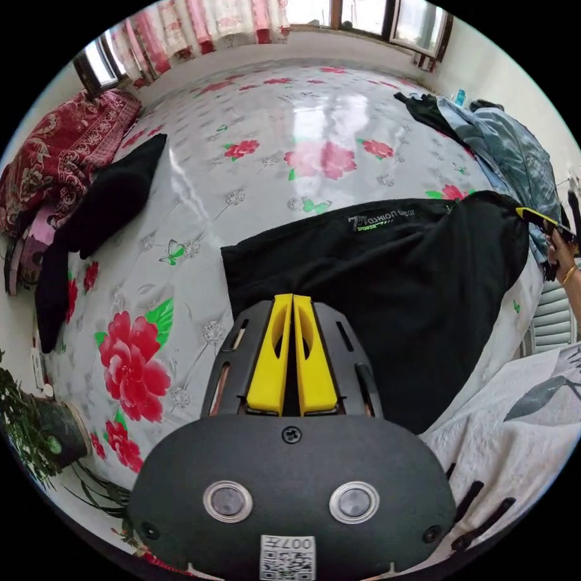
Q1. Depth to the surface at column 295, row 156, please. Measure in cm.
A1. 29.0

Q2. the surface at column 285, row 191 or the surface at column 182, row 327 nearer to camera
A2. surface at column 182, row 327

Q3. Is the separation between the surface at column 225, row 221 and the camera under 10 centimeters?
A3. No

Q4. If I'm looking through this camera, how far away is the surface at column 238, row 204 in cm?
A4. 26.3

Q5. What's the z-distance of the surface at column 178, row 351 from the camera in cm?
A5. 20.8

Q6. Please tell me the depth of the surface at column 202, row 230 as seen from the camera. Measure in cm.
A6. 25.4

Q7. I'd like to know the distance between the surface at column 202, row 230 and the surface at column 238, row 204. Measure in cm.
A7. 7.0

